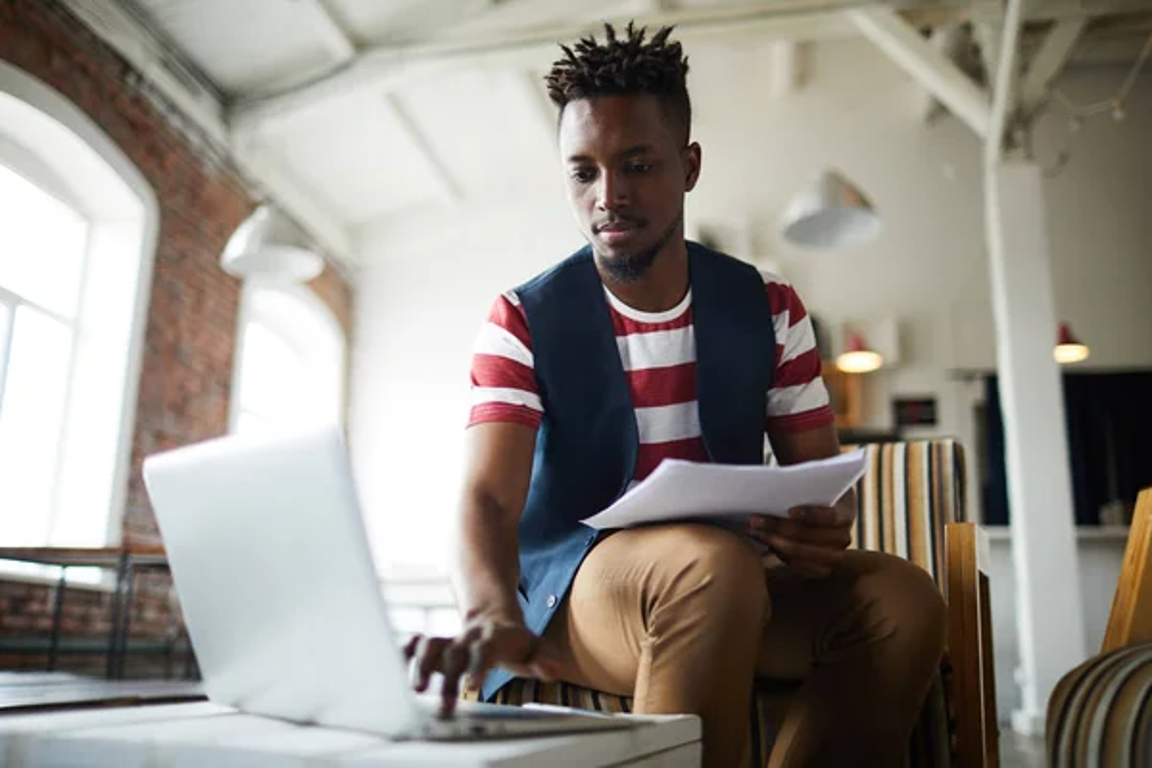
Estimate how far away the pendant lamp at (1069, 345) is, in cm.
631.6
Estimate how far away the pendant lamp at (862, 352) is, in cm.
675.4
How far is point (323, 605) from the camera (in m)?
0.77
